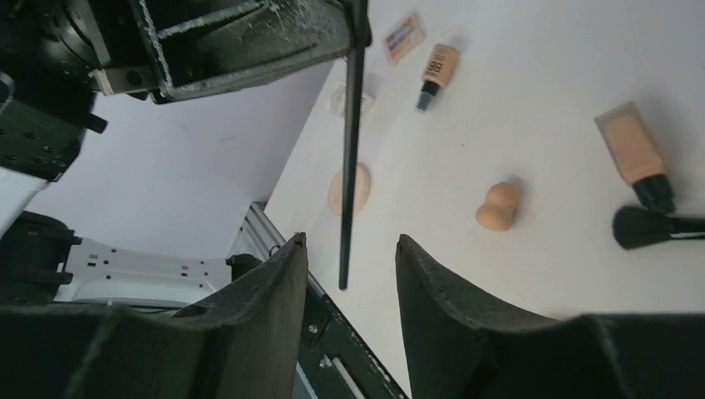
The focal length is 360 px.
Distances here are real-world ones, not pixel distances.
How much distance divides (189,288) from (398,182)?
322mm

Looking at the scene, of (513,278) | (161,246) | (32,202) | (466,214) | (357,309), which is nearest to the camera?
(513,278)

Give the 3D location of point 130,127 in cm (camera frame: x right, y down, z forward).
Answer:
(-41.6, -13.4, 65.8)

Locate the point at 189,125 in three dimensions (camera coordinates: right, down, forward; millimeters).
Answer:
(-331, -149, 710)

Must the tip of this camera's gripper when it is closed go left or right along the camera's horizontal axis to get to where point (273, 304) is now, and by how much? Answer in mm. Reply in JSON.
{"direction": "left", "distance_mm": 17}

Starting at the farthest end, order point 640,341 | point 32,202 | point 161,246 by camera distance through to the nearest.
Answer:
point 161,246 > point 32,202 > point 640,341

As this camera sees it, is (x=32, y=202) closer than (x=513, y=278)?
No

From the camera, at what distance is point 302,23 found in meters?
0.118

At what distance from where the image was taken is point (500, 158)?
0.420 m

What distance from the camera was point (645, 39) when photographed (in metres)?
0.341

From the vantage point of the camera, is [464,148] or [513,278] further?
[464,148]

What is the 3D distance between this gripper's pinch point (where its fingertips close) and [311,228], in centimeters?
51.8

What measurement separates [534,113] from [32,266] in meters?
0.565

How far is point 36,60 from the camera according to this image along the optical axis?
203mm

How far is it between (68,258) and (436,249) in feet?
1.395

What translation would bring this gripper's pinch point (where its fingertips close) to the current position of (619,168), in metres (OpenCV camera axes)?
(0.229, -0.044, 0.155)

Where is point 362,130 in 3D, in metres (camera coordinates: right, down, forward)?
(0.011, -0.120, 0.625)

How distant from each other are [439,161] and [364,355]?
0.283 meters

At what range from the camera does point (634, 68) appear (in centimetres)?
34.1

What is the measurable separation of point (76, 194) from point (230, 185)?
282 mm

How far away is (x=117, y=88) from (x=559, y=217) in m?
0.374

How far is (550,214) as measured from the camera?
363 millimetres

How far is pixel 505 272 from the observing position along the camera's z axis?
382 mm

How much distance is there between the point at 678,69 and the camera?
1.038ft

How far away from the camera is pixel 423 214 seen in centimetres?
48.1

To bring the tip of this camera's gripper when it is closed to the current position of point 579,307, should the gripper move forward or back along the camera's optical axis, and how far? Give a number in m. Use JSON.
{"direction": "forward", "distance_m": 0.175}

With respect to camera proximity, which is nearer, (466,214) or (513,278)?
(513,278)
